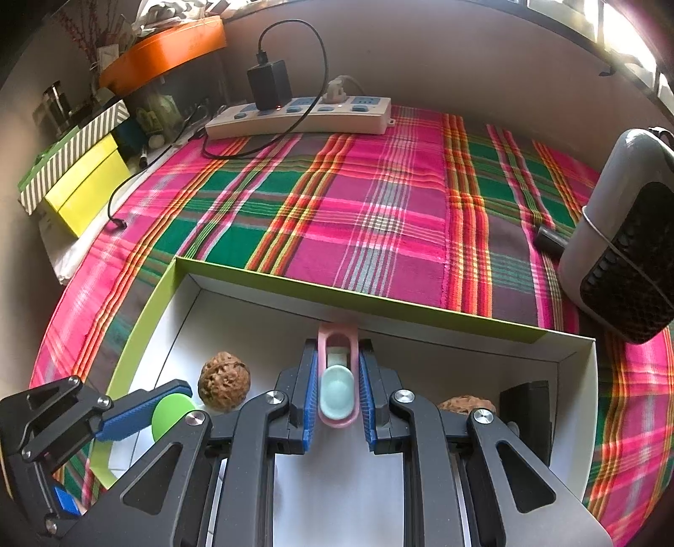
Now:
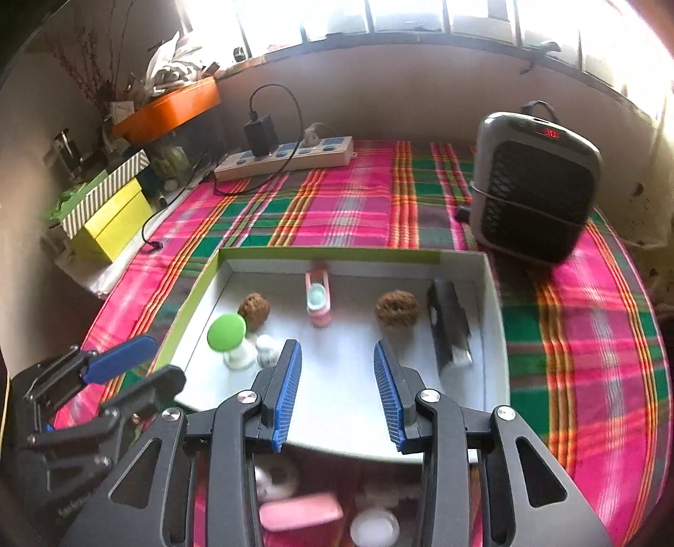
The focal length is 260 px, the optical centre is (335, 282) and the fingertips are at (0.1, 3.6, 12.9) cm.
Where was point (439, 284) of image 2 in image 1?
[536, 392]
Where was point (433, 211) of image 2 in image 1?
[506, 227]
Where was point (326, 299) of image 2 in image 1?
[354, 398]
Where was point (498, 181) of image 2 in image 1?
[633, 232]
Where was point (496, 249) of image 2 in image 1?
[583, 310]
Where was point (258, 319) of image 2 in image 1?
[230, 404]
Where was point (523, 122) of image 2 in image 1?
out of view
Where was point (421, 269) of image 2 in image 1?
[501, 344]
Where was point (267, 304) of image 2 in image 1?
[245, 378]
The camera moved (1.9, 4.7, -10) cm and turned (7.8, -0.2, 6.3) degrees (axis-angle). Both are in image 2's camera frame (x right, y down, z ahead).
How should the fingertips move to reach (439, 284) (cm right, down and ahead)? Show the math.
In image 1: (536, 392)
Lens distortion: too large to triangulate
Depth by eye ≈ 17.5 cm
Right of the camera ≈ 7.5 cm
Down from the camera ≈ 0.2 cm
From the fingertips = (right, down, depth) - fingertips = (7.5, 0.2, 17.5) - (0.1, 3.6, 12.9) = (7.4, -3.4, 4.6) cm
Would the fingertips close on that exact spot? no
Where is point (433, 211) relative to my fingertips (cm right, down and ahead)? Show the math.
In image 1: (506, 227)
Lens distortion: too large to triangulate
Depth by eye ≈ 27.1 cm
Right of the camera ≈ 11.1 cm
Down from the camera ≈ -8.1 cm
From the fingertips = (right, down, depth) - fingertips = (11.1, -8.1, 27.1) - (0.1, 3.6, 12.9) = (11.0, -11.7, 14.2) cm
Would the fingertips close on that exact spot? no
